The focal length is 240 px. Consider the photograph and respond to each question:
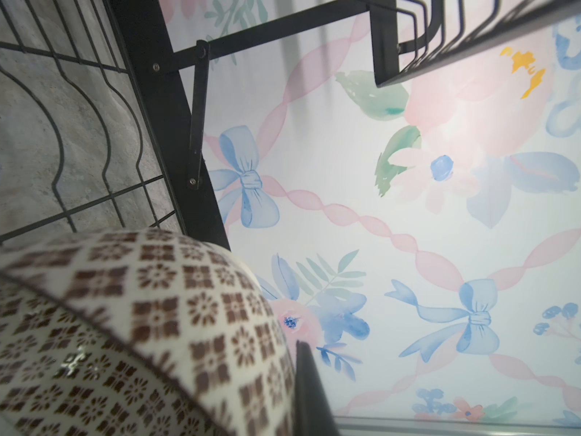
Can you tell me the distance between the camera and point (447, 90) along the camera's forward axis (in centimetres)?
28.6

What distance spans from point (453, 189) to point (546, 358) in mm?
327

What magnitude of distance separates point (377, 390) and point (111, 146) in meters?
0.565

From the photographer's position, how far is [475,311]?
0.390 m

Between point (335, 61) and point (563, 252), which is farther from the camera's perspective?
point (563, 252)

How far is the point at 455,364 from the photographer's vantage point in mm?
432

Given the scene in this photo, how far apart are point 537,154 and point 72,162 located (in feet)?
1.543

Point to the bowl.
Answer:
(143, 321)

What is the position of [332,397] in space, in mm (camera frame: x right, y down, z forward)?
(86, 346, 503)

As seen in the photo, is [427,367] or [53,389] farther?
[427,367]

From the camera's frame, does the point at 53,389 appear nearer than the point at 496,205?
Yes

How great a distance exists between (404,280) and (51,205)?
41.6 centimetres

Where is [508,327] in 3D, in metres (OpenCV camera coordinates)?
(0.343, 0.162, 0.393)

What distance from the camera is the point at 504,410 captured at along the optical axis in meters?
0.454

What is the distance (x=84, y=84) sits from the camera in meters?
0.184

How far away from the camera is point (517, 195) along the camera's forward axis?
32.0 cm

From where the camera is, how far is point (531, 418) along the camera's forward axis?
45.2cm

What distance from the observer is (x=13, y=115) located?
140mm
